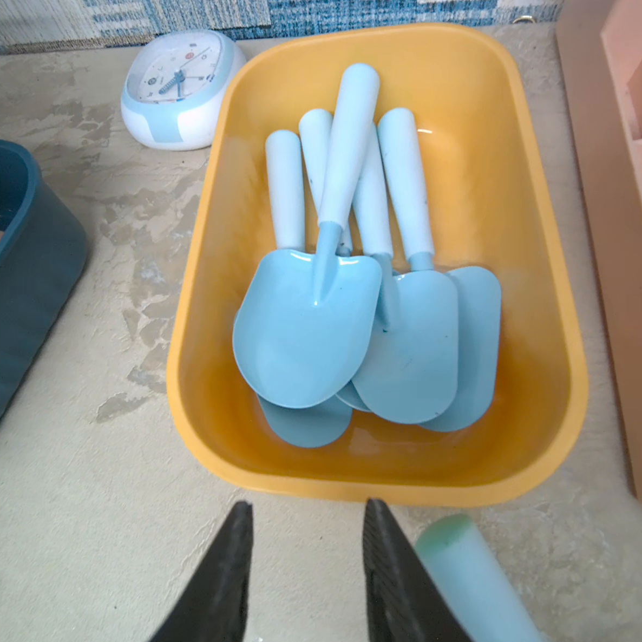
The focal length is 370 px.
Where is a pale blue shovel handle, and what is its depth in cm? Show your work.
Location: (397, 129)
Endpoints: (393, 109), (420, 269)
Apparent span = √((420 - 393)² + (269 - 109)²) = 162 px
True span ≈ 10.8 cm
Distance from the camera = focal length · true span / apparent span = 370 · 10.8 / 162 = 24.7 cm
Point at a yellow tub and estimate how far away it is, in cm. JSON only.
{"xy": [448, 73], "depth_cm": 22.8}
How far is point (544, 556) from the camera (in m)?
0.168
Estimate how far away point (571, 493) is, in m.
0.176
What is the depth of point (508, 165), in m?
0.191
